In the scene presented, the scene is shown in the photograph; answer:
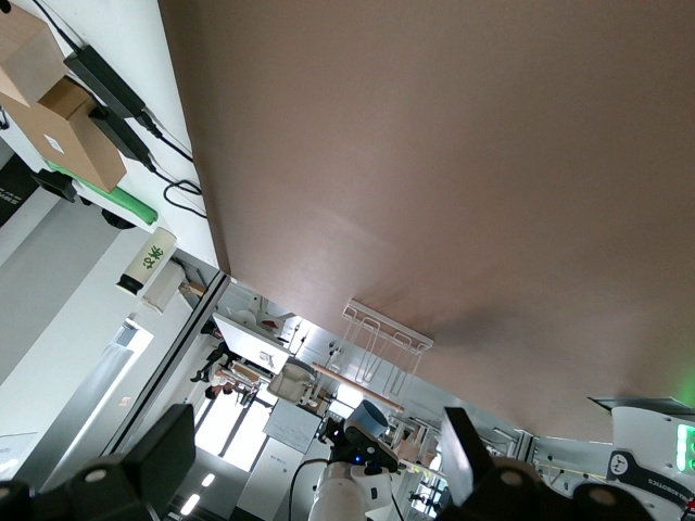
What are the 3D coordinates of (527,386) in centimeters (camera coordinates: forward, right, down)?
(100.5, 42.5, 30.0)

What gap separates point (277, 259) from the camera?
101.5 cm

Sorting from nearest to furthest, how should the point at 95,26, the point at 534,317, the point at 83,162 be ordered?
the point at 95,26
the point at 534,317
the point at 83,162

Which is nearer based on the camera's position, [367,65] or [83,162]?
[367,65]

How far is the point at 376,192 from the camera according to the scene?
0.58 meters

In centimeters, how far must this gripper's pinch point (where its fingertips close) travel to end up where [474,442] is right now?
6.4

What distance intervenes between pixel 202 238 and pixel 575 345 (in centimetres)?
91.9

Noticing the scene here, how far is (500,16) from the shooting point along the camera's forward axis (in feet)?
1.02

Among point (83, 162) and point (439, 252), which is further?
point (83, 162)

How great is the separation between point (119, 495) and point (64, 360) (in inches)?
116.84

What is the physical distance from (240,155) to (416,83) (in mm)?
354

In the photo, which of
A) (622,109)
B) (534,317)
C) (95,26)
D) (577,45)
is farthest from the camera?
(534,317)

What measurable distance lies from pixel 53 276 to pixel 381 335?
6.851 feet

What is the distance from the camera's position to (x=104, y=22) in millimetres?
528

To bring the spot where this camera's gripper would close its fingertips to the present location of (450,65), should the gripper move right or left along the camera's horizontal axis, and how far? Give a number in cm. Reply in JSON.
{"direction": "right", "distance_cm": 9.8}

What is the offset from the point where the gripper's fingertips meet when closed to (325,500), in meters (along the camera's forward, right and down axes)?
(0.470, -0.027, 0.303)

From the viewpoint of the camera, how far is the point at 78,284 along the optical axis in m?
2.31

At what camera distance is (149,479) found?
116 mm

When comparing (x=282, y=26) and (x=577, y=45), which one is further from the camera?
(x=282, y=26)

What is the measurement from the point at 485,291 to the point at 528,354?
0.24 metres

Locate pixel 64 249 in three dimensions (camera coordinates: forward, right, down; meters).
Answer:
(2.329, -1.598, -0.074)

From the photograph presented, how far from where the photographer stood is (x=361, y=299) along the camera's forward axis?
0.99 m

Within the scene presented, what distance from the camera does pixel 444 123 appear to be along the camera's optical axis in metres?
0.42

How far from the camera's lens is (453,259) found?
646mm

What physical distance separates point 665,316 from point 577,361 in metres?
0.26

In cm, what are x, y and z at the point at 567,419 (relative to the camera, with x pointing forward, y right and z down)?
(108.7, 56.6, 41.0)

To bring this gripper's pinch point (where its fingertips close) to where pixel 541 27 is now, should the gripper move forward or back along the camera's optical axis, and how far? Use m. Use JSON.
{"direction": "forward", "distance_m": 0.140}
